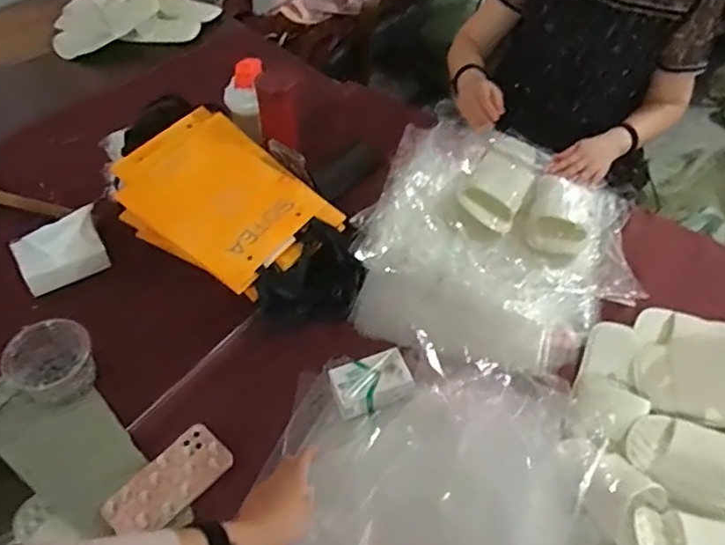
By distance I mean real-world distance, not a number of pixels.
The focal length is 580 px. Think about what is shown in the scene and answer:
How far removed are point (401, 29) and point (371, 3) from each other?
22.3 cm

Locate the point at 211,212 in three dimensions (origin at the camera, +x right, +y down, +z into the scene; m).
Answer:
(-0.236, -0.093, 0.911)

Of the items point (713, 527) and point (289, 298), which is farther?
point (289, 298)

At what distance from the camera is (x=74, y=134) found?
1.125m

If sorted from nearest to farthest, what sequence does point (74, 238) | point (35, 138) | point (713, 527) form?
point (713, 527) < point (74, 238) < point (35, 138)

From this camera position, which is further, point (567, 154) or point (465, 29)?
point (465, 29)

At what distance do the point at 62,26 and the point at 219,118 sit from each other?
56.9 centimetres

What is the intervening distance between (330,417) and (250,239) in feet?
0.933

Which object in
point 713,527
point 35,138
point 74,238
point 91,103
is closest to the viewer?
point 713,527

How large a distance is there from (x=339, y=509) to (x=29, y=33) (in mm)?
1248

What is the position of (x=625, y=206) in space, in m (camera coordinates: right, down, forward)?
(0.486, -0.122, 1.078)

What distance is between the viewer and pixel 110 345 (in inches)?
37.19

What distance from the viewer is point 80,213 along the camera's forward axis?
0.906 metres

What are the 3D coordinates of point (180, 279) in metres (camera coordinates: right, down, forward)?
(-0.303, 0.012, 0.969)

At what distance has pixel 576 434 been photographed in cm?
71.5

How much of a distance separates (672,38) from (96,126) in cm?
111.4

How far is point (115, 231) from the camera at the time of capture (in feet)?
3.214

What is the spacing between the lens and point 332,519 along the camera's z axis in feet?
2.344

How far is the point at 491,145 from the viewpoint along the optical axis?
110.8cm

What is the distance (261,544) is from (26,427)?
1.353ft

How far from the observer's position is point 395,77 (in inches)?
82.91

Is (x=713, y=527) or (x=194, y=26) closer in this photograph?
(x=713, y=527)

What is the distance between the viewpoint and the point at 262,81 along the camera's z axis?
3.135 ft
